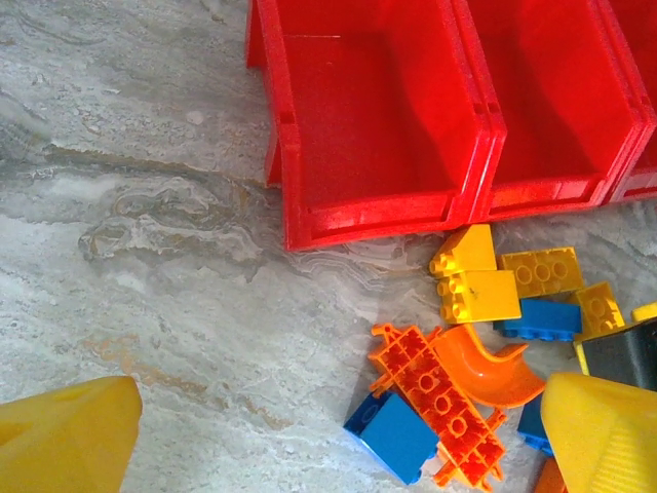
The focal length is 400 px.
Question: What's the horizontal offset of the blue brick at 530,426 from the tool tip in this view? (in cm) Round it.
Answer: 13cm right.

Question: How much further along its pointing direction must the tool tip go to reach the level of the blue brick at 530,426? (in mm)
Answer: 120mm.

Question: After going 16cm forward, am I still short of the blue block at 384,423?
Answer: No.

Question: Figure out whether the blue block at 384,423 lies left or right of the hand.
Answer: Right.

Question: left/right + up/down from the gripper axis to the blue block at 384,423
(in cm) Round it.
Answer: 3cm right and 11cm down.

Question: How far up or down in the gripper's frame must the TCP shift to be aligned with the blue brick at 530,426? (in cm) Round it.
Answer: 15cm down.

